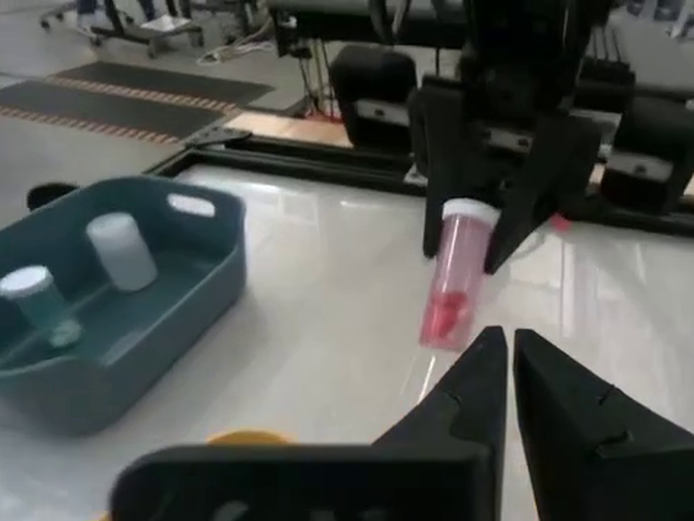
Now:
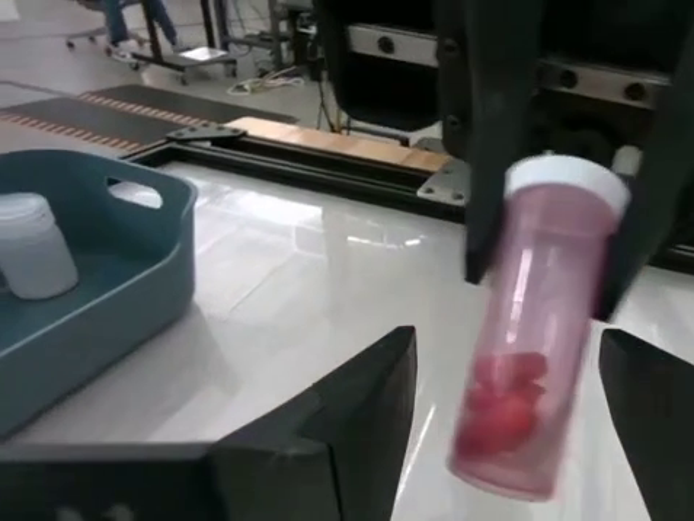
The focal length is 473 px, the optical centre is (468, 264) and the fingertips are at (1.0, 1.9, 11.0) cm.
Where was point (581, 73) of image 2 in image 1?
[493, 131]
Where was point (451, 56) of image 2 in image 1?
[417, 127]
